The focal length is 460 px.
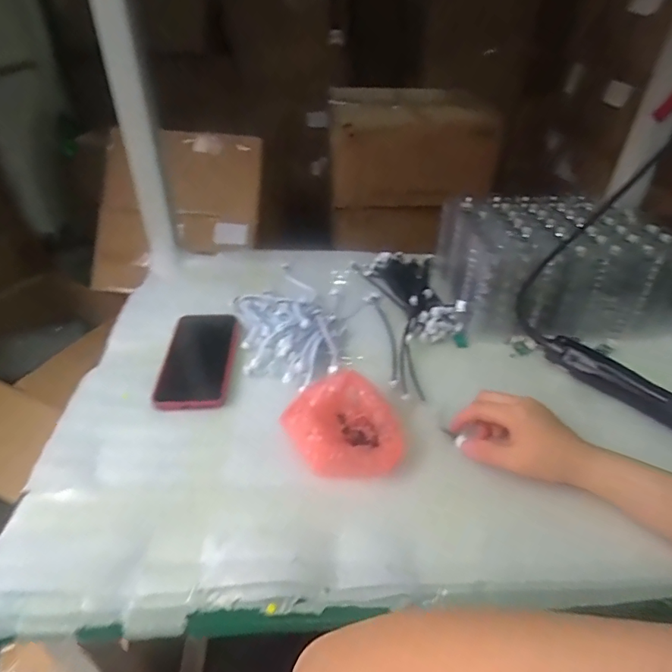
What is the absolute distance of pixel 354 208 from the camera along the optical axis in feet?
5.626

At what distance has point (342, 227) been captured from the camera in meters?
1.809

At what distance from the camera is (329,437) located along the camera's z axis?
0.441 metres

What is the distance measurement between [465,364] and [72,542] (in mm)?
460

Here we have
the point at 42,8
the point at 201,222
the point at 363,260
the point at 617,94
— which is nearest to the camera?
the point at 363,260

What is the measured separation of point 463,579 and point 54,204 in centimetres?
233.5

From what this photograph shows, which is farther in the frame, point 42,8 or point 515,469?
point 42,8

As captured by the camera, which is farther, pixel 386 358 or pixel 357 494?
pixel 386 358

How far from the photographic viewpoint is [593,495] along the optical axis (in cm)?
42.2

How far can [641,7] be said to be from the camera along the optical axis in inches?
63.62

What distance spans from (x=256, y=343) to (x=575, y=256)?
0.417 meters

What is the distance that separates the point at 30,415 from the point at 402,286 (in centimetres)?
108.8

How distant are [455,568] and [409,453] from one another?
0.107m

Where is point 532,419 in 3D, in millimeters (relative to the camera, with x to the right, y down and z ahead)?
(192, 81, 445)

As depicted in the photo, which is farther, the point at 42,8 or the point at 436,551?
the point at 42,8

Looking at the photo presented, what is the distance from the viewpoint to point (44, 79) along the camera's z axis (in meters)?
1.998

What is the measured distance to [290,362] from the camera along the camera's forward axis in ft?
1.804

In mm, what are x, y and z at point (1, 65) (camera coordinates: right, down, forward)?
(-1321, -1070, 1859)

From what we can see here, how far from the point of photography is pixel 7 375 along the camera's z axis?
1542 millimetres

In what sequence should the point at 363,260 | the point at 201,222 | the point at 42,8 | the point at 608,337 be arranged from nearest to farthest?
1. the point at 608,337
2. the point at 363,260
3. the point at 201,222
4. the point at 42,8

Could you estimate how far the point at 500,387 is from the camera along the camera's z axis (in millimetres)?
566

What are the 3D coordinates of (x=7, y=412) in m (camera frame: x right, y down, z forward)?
(-0.872, 0.202, 1.235)

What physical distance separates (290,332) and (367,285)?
178 millimetres
